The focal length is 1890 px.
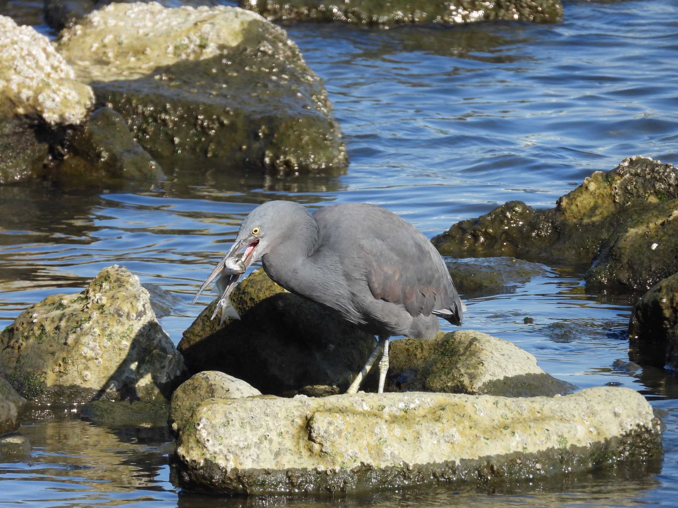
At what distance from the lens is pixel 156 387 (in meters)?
11.2

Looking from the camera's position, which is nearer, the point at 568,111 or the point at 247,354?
the point at 247,354

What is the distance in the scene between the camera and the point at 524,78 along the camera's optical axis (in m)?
32.7

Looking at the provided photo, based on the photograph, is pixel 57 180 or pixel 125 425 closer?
pixel 125 425

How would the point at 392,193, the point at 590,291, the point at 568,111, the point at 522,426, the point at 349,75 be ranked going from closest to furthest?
the point at 522,426 → the point at 590,291 → the point at 392,193 → the point at 568,111 → the point at 349,75

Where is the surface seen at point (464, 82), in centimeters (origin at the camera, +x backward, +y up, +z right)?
(-3272, 297, 218)

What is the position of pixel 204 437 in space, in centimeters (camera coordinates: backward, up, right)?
(-817, -79, -58)

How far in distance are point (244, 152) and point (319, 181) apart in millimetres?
1587

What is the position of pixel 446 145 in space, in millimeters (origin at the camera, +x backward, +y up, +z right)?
(-26125, 1502, 1489)

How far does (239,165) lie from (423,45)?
14337mm

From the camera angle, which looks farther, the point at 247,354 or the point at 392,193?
the point at 392,193

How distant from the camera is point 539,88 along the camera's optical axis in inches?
1236

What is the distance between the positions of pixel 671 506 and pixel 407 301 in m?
3.16

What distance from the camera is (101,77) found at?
24.4 meters

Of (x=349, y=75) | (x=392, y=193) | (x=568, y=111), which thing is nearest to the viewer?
(x=392, y=193)

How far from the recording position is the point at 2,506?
26.6 ft

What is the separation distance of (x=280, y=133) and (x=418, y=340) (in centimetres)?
1199

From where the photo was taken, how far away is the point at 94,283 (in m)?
11.3

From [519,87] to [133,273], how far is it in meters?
17.0

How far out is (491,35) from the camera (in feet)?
126

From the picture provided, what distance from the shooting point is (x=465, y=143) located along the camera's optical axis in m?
26.2

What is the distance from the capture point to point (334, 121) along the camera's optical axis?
24547 millimetres

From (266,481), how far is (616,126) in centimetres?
1925
